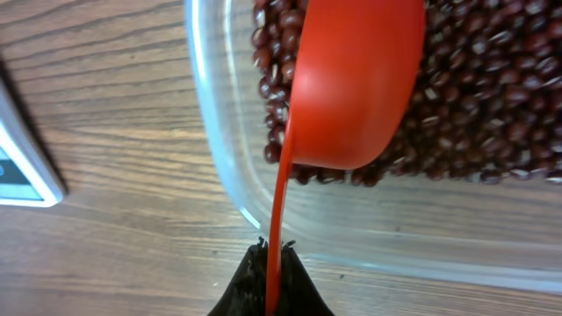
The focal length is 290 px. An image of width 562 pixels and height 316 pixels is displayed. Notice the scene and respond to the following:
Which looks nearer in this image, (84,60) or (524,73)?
(524,73)

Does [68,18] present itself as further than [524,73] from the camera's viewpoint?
Yes

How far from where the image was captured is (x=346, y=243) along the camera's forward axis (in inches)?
7.47

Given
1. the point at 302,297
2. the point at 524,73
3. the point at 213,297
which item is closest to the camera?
the point at 302,297

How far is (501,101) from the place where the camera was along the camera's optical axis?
107 millimetres

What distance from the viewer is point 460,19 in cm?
10.4

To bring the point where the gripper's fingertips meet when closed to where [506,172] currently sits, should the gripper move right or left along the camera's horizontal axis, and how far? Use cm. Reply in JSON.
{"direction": "right", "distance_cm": 9.0}

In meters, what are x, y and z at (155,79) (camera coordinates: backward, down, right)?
(-0.167, -0.046, -0.072)

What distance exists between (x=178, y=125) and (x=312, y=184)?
0.299 ft

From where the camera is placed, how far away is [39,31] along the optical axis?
171 mm

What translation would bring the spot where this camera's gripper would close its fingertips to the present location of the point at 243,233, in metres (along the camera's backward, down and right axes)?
(-0.113, 0.021, -0.025)

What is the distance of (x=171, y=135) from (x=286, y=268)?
13.7 cm

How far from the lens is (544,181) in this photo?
14.2cm

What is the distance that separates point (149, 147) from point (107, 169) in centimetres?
4.8

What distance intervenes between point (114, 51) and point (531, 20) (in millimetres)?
197

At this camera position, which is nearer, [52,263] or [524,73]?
[524,73]

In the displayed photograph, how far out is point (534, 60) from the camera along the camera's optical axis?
0.101 metres

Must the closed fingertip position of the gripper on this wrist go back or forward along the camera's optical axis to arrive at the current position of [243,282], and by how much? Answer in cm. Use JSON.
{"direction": "back", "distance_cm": 2.8}

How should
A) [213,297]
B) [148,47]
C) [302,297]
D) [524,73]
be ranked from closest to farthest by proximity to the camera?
[302,297] < [524,73] < [148,47] < [213,297]

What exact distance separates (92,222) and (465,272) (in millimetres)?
288

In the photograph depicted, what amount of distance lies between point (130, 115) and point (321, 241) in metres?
0.152

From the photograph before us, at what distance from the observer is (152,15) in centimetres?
15.1

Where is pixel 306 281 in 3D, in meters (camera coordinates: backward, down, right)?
(-0.068, 0.030, 0.007)

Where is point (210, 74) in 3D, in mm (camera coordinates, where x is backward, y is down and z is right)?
(-158, -46, -38)

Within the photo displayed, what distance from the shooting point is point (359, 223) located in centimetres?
18.0

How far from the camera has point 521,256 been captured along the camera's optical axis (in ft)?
0.538

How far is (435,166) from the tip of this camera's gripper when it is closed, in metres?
0.076
